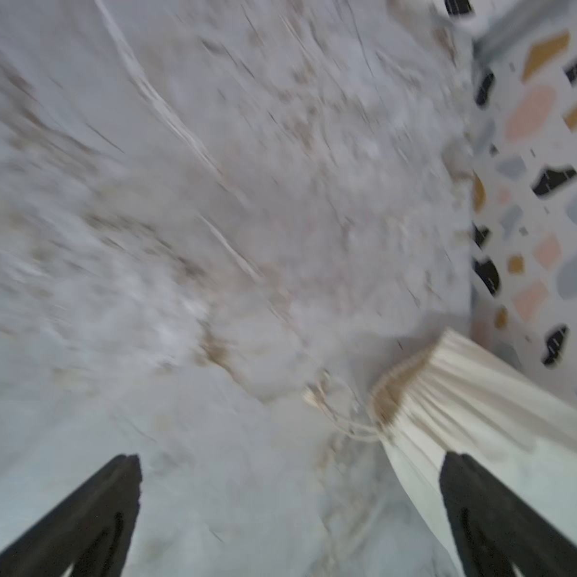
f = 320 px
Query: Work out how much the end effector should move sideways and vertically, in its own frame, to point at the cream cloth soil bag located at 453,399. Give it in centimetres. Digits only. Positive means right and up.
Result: (12.7, -10.5)
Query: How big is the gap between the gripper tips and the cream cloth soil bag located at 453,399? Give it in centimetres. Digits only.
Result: 21.3
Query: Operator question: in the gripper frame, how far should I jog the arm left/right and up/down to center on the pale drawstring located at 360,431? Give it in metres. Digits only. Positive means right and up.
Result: (0.057, -0.146)
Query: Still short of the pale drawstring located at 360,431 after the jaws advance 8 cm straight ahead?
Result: Yes.
